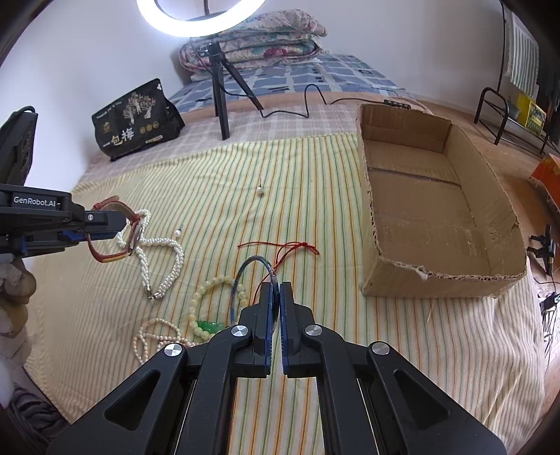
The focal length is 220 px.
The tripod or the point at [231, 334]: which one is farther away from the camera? the tripod
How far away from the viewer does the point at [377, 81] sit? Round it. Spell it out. fifty-nine centimetres
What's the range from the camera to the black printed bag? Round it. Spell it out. thirty-seven centimetres
